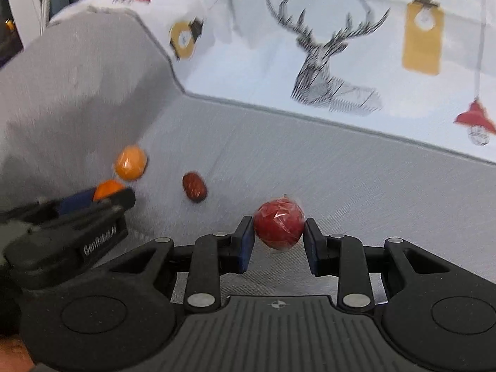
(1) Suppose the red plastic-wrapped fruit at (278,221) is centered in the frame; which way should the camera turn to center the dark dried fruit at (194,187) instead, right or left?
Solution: left
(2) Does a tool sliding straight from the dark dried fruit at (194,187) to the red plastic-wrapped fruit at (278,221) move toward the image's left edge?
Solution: no
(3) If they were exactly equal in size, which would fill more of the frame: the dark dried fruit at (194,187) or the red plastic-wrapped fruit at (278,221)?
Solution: the red plastic-wrapped fruit
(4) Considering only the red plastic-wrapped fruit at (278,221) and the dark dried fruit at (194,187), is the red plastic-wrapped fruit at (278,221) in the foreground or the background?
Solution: the foreground
